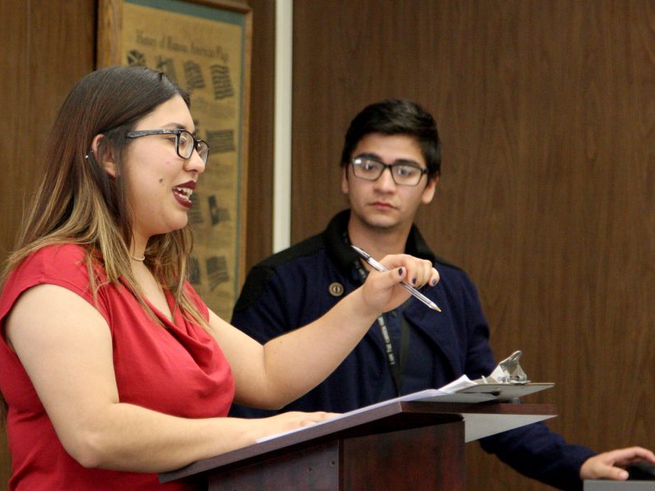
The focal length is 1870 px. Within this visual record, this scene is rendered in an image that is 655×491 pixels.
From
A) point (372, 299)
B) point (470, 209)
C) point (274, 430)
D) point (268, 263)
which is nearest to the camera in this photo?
point (274, 430)

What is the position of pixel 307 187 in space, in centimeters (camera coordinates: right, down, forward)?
(-7, -21, 679)

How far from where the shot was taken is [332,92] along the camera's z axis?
22.1ft

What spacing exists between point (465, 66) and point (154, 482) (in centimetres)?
356

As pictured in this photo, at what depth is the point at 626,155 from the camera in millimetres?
5457

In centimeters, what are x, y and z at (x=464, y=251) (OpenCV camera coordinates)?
(45, 2, 613)

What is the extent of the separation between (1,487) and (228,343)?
191 cm

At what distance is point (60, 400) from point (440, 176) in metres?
3.31

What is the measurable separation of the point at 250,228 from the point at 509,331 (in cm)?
118

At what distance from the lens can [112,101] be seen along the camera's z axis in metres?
3.08

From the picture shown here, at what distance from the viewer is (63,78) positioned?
219 inches

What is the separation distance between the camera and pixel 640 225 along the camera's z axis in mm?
5408

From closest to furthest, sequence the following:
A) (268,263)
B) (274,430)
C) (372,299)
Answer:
(274,430)
(372,299)
(268,263)

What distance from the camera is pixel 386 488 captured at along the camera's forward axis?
8.44 feet

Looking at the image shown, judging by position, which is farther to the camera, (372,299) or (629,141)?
(629,141)

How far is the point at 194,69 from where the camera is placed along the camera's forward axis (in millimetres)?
6239

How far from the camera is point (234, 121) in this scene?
643cm

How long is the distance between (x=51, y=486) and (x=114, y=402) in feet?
0.72

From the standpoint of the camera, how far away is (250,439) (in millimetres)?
2680

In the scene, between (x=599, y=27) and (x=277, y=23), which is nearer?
(x=599, y=27)

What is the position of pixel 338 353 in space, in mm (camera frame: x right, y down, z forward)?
(21, 205, 3564)

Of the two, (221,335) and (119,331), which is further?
(221,335)

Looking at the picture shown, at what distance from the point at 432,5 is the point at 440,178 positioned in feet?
2.01
